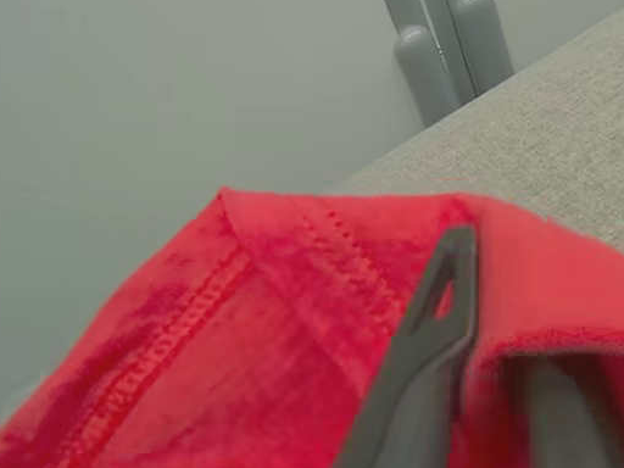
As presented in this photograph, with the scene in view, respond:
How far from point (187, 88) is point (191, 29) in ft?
0.150

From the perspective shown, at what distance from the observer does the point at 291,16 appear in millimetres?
480

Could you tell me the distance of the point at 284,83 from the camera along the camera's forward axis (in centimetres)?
51.2

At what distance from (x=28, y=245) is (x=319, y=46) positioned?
0.275m

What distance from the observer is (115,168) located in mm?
511

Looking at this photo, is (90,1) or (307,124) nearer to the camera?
(90,1)

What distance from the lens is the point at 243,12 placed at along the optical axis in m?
0.467

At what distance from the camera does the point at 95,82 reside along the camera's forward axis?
467 millimetres

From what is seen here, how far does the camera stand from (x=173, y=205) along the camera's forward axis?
0.545 meters

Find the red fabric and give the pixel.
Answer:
(201, 400)

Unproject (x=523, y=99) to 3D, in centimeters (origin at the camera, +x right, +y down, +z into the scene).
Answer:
(8.8, -5.7, 23.9)

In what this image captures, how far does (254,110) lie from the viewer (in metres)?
0.518

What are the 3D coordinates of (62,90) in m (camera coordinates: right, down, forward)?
(-0.169, -0.100, 0.464)

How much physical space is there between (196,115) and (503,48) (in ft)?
0.944

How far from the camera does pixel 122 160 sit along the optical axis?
50.9 cm

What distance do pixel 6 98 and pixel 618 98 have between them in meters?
0.403

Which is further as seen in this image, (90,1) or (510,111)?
(90,1)
